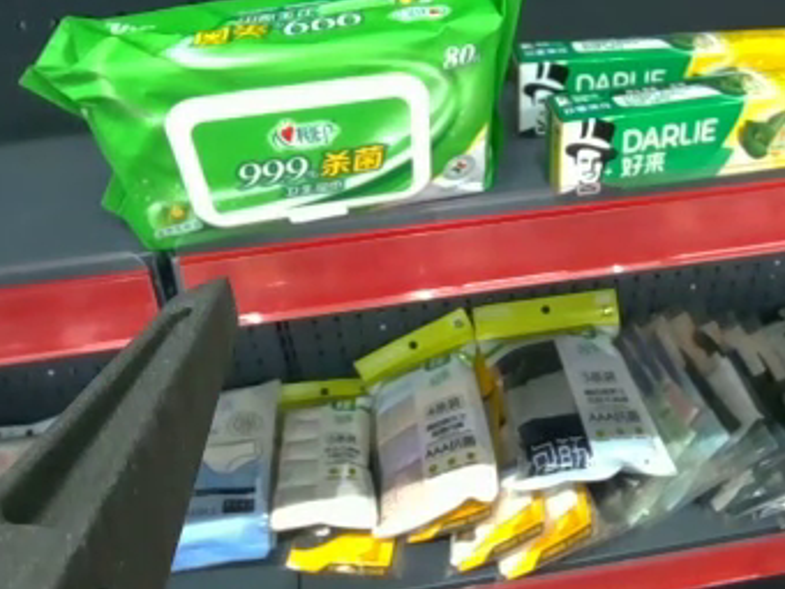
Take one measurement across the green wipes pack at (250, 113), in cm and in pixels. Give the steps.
Actual size ~ 18.9 cm
Endpoints: (95, 137), (504, 74)
Apparent size = sqrt((504 - 95)**2 + (137 - 74)**2) = 414 px
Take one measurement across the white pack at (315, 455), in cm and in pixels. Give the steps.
Actual size ~ 9.8 cm
Endpoints: (280, 456), (370, 454)
Apparent size = sqrt((370 - 280)**2 + (456 - 454)**2) = 90 px
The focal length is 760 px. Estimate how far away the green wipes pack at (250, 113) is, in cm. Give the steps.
Depth = focal length * actual size / apparent size = 760 * 18.9 / 414 = 34.7 cm
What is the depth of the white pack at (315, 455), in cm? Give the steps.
Depth = focal length * actual size / apparent size = 760 * 9.8 / 90 = 82.8 cm
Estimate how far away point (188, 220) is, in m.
0.373
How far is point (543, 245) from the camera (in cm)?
43.4
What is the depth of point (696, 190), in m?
0.428
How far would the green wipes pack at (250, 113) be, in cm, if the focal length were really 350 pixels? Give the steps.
Depth = focal length * actual size / apparent size = 350 * 18.9 / 414 = 16.0 cm
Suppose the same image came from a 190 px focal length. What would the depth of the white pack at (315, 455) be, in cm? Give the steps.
Depth = focal length * actual size / apparent size = 190 * 9.8 / 90 = 20.7 cm
